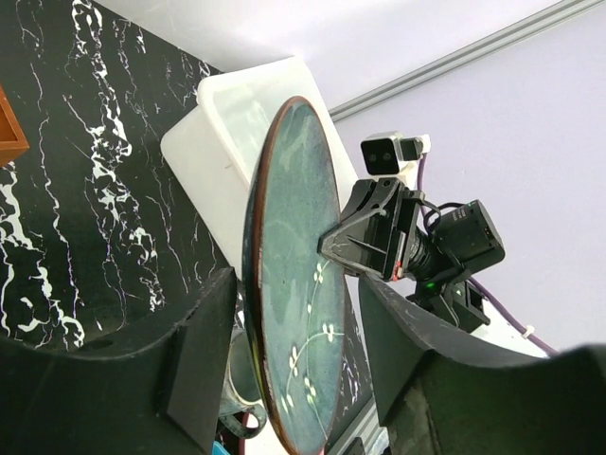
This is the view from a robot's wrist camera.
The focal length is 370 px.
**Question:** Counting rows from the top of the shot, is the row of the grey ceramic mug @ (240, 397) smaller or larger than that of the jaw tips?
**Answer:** larger

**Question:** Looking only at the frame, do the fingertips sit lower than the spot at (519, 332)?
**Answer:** no

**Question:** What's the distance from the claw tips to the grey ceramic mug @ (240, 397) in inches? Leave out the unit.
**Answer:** 11.4

